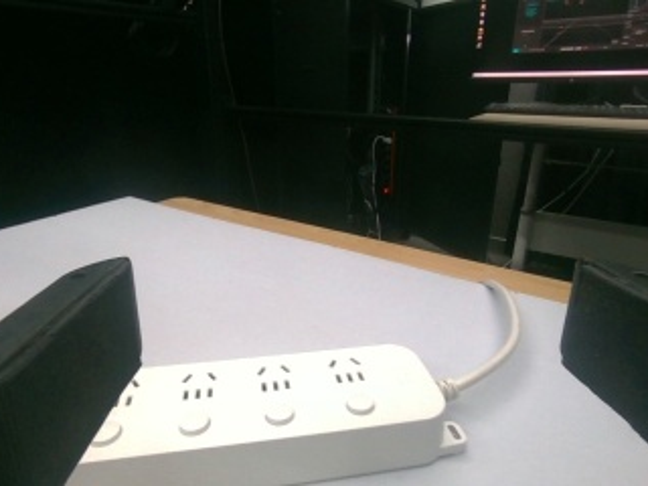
Distance from camera to the surface at (x=207, y=73) minus distance to the strip seen at (x=278, y=403): what is it, in cm?
Answer: 109.5 centimeters
For this image, is the camera closer to the surface at (x=280, y=146) or not, when compared with the surface at (x=584, y=391)? Yes or no?
Answer: no
Is it the surface at (x=211, y=195) or the surface at (x=505, y=290) that's closer to the camera?
Answer: the surface at (x=505, y=290)
